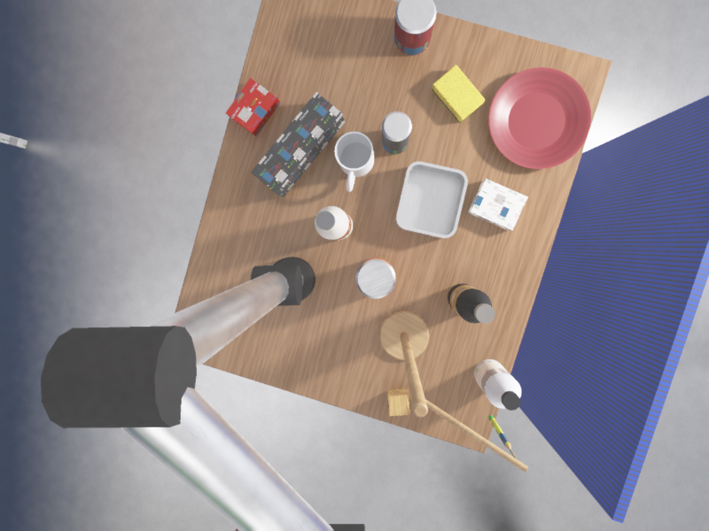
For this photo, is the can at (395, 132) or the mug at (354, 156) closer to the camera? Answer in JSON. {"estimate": "can"}
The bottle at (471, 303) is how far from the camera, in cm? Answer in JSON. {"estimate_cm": 82.7}
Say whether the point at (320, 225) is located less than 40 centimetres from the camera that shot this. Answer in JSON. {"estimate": false}
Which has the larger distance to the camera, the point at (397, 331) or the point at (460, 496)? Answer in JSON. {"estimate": "point at (460, 496)"}
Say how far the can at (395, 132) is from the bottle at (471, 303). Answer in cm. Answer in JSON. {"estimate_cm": 32.9}
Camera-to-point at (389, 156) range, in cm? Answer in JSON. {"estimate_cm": 99.9}
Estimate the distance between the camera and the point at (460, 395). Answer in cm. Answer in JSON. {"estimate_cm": 101.2}
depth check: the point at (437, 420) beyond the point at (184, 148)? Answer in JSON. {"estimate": false}
